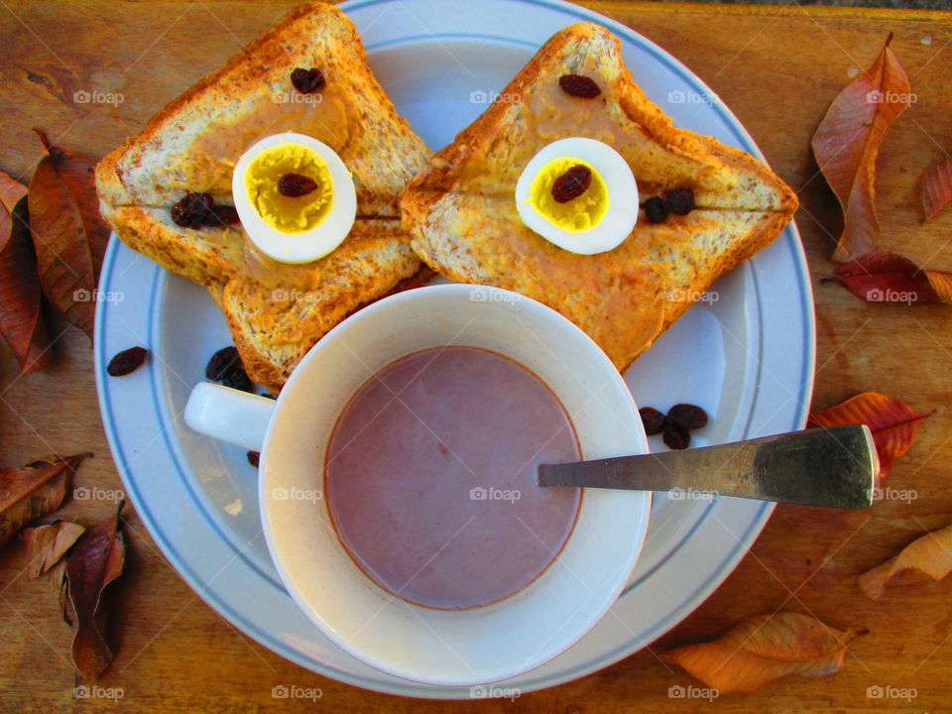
Along its longest axis, the dried leaf seen at (860, 147) measures 7.8 cm.
The width of the toast with spread seen at (659, 166) is 11.1 cm.
To fit around the white ceramic mug, the fingers should spread 9.8 cm.
To grasp the sliced boiled egg seen at (294, 197), the gripper must open about 4.0 cm.
